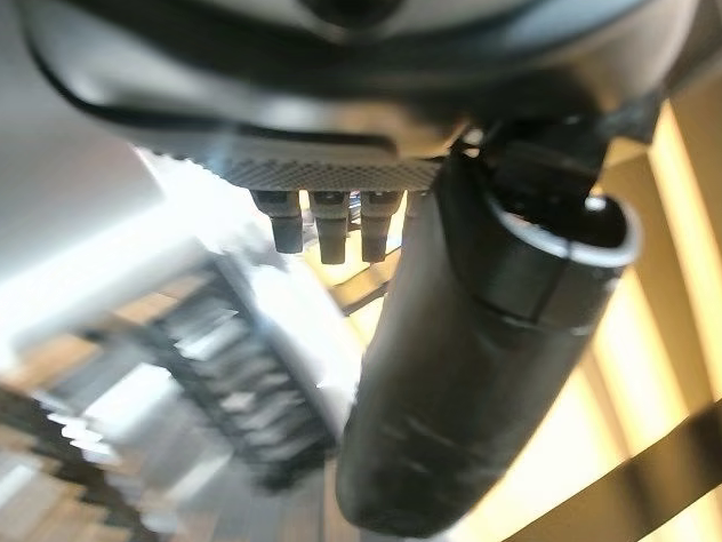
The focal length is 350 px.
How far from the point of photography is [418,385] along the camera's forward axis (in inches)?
2.42

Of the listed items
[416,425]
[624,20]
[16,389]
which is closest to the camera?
[624,20]

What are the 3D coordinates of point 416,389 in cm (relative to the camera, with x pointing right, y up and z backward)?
(1.0, -2.2, -6.2)

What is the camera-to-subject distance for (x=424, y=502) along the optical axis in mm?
70

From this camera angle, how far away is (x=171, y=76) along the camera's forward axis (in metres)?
0.051

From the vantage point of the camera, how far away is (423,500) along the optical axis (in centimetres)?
7.0

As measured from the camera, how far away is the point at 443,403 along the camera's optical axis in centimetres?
6.0

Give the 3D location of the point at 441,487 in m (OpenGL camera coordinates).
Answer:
(0.016, -0.044, -0.067)

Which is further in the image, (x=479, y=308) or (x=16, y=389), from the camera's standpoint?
(x=16, y=389)

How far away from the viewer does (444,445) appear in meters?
0.063

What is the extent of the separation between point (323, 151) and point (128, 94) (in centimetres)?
3.0

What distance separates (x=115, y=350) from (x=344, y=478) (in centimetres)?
21.3

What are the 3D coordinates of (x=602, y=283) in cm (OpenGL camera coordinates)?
(3.4, -0.2, -4.8)

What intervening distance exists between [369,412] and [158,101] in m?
0.067

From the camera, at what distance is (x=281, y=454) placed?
0.931ft

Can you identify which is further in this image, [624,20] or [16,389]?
[16,389]

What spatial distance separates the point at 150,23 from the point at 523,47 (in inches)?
1.83

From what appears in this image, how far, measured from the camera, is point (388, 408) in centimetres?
6.8

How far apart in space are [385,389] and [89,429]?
194 mm

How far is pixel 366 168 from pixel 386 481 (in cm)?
6.6

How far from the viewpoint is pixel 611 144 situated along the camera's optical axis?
0.056 metres

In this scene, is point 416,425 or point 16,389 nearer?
point 416,425

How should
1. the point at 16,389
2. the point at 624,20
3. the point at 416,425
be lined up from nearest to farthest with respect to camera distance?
the point at 624,20, the point at 416,425, the point at 16,389
